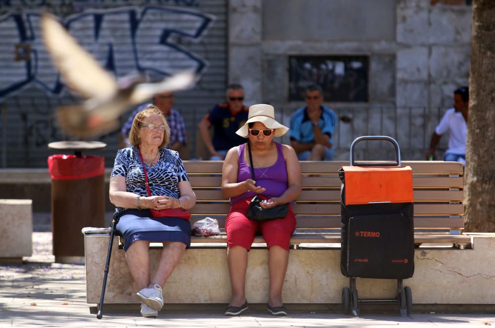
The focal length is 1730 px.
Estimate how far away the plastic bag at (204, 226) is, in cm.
1247.7
